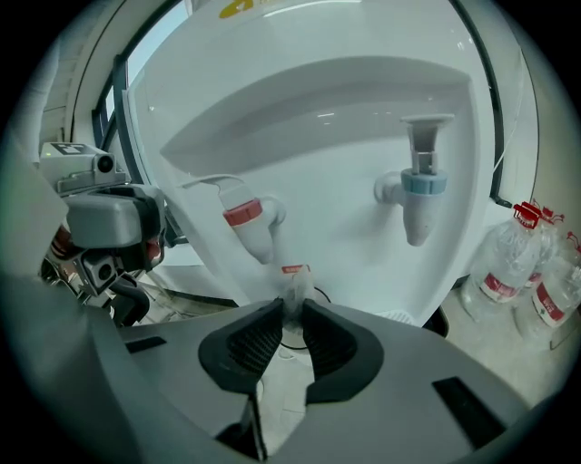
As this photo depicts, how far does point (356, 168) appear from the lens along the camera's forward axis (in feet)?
0.321

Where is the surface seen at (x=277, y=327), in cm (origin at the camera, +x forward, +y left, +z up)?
(9.5, 1.2, -7.5)

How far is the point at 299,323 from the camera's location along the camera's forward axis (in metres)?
0.103

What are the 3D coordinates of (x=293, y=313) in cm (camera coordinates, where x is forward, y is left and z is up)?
(10.1, -0.1, -6.5)

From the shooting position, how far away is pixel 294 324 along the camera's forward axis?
0.103 meters

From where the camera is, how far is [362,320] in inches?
2.57

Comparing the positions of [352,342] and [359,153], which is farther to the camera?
[359,153]

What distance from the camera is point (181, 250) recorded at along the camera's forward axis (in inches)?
28.89

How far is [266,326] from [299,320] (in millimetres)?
33

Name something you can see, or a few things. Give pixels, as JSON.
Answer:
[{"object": "white water dispenser", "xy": [318, 146]}, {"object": "red-capped tap", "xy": [245, 217]}, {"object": "blue-capped tap", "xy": [415, 189]}]

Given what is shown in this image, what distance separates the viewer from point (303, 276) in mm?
116

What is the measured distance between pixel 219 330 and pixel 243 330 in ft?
0.041

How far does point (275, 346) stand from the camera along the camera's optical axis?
91 millimetres

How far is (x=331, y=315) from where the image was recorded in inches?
2.94

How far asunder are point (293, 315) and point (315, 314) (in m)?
0.025

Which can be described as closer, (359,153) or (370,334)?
(370,334)

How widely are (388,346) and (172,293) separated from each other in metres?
1.558
